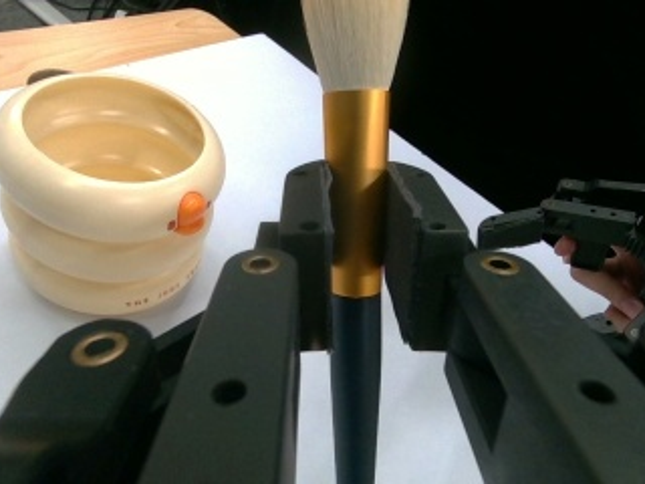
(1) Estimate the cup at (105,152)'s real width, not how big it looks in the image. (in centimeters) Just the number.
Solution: 10.4
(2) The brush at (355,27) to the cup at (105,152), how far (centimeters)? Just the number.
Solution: 20.9
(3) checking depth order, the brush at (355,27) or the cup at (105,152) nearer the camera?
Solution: brush
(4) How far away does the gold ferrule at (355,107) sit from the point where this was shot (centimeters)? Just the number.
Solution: 9.7
